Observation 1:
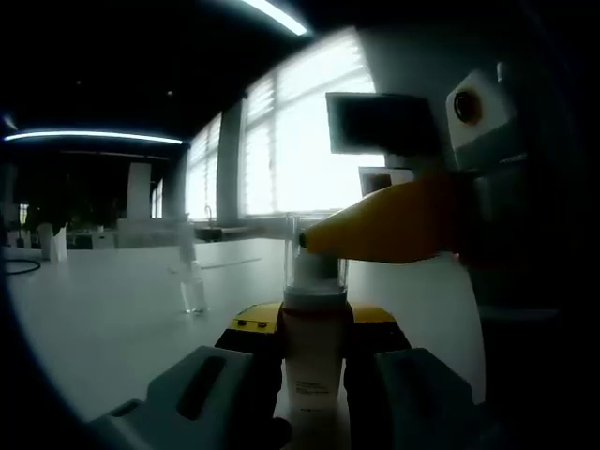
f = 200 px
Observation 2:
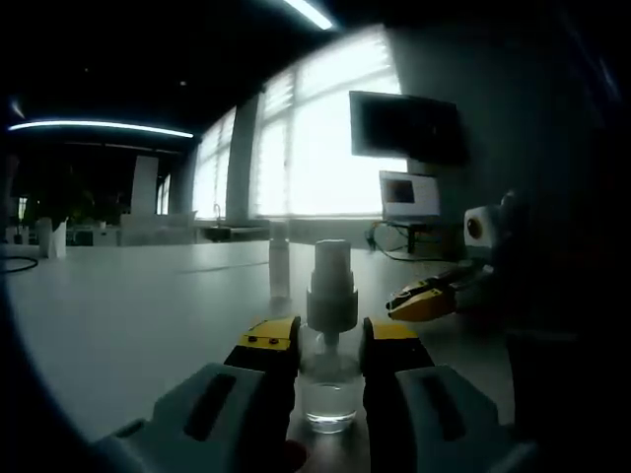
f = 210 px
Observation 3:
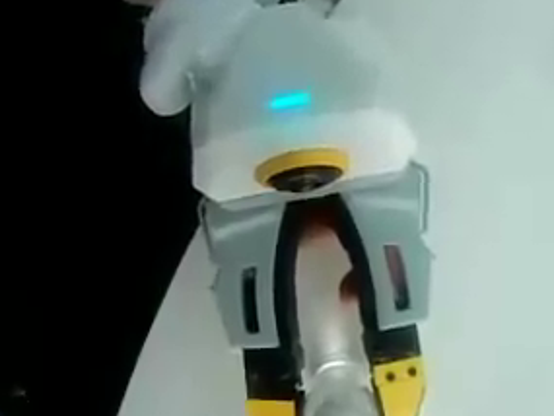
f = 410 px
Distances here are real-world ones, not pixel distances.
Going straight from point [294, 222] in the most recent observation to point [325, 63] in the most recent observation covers 8 centimeters.
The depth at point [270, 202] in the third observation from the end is 202 centimeters.
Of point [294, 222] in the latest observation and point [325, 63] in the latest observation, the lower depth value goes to point [325, 63] in the latest observation.
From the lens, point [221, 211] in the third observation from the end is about 262 centimeters away.
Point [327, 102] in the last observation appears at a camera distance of 10 centimeters.
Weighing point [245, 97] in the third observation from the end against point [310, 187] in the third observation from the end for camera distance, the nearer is point [310, 187] in the third observation from the end.
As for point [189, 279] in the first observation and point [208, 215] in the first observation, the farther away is point [208, 215] in the first observation.
